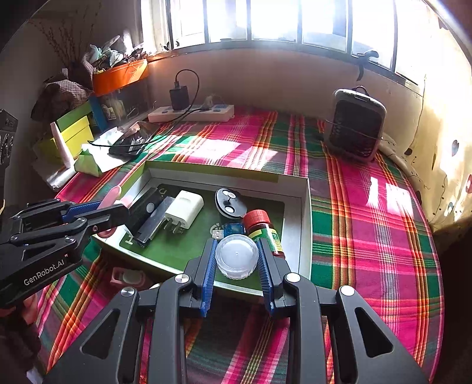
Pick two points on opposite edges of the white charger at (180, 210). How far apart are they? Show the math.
Real size: about 3.4 cm
Edge pixels: (170, 204), (194, 219)
Size in the image = sqrt((194 - 170)^2 + (219 - 204)^2) = 28 px
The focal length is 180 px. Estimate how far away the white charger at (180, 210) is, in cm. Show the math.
Distance from the camera = focal length * real size / size in the image = 180 * 3.4 / 28 = 21.9 cm
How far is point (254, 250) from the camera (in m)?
0.110
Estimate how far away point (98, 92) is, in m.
0.403
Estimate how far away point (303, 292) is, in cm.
6.7
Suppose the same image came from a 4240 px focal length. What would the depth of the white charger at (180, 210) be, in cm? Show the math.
Distance from the camera = focal length * real size / size in the image = 4240 * 3.4 / 28 = 514.9 cm
